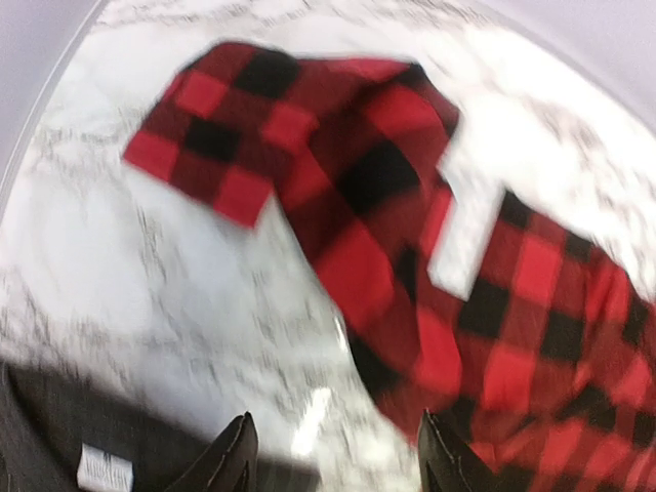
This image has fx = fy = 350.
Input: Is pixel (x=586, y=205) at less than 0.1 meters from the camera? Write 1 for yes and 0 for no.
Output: 0
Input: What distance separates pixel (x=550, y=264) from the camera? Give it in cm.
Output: About 21.1 centimeters from the camera.
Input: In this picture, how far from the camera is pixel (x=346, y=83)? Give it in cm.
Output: About 16.9 centimeters from the camera.
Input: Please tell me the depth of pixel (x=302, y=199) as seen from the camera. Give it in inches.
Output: 7.1 inches.
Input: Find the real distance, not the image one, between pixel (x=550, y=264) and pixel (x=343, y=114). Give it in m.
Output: Approximately 0.173 meters.
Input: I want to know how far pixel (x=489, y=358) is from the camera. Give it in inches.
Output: It's about 7.8 inches away.
